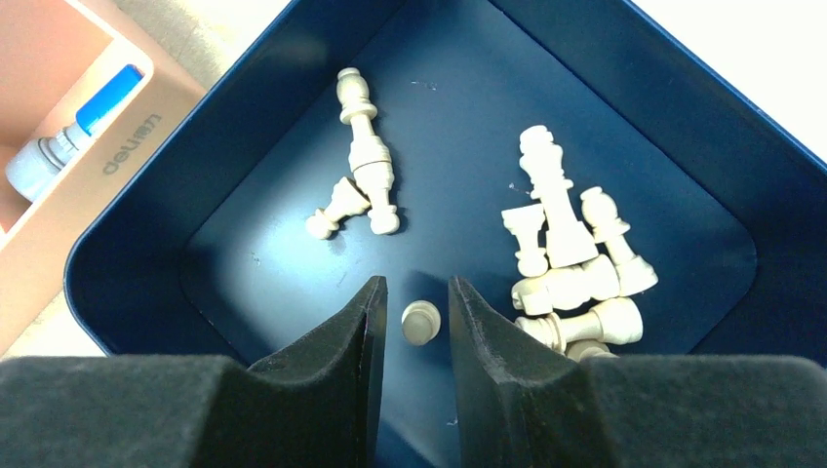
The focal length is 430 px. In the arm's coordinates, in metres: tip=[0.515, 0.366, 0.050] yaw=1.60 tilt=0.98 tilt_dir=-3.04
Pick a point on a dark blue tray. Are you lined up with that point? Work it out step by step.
Dark blue tray: pixel (202, 275)
Spot straight below the gripper: (424, 282)
Gap right in the picture ≈ -0.098 m
Gap up in the picture ≈ 0.003 m
Picture right, in the arm's axes = (cos(yaw), sin(yaw)) = (cos(1.60), sin(1.60)) = (-0.029, 1.000)
Picture up, in the arm's axes = (-sin(yaw), cos(yaw)) = (-1.000, -0.029)
Move = gap right * picture right + gap up * picture up = -0.098 * (-0.029, 1.000) + 0.003 * (-1.000, -0.029) = (0.000, -0.098) m
Target = tip + move = (0.515, 0.366) + (0.000, -0.098) = (0.515, 0.268) m
Length of the move = sqrt(0.000^2 + (-0.098)^2) = 0.098 m
Lined up (within 0.02 m)? 0.098 >= 0.02, so no
